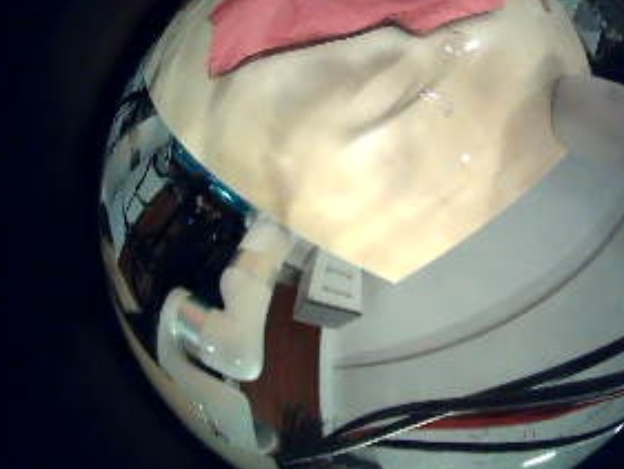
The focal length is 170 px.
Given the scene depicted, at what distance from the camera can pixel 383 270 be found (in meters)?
0.400

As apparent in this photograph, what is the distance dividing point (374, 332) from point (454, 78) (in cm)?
130.3

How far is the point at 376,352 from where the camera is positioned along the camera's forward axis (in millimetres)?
935

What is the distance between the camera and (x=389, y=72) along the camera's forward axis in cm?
13.5

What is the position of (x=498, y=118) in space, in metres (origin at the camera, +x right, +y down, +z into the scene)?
(0.249, -0.175, 0.096)

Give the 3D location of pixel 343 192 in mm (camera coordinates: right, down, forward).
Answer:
(49, -70, 276)

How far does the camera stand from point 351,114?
0.622 feet

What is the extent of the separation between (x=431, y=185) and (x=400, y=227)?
0.107 m

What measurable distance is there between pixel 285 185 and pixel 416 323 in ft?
3.035

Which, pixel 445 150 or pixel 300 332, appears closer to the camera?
pixel 445 150

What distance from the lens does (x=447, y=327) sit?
559 mm

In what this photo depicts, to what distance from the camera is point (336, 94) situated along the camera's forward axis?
179mm

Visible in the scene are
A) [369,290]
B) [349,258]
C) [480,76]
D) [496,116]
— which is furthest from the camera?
[369,290]

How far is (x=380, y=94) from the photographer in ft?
0.518

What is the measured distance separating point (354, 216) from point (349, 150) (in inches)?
4.90

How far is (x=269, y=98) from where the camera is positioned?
0.689 feet

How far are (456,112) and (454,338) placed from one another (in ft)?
2.871

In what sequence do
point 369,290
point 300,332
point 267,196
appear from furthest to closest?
1. point 300,332
2. point 369,290
3. point 267,196

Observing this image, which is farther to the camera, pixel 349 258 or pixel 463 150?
pixel 349 258

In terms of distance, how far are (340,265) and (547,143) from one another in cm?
134.1

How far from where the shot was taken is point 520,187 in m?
0.136

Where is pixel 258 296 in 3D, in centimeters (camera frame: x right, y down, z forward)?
(-9.1, 9.7, 28.2)

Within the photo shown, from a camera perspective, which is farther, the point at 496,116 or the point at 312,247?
the point at 312,247
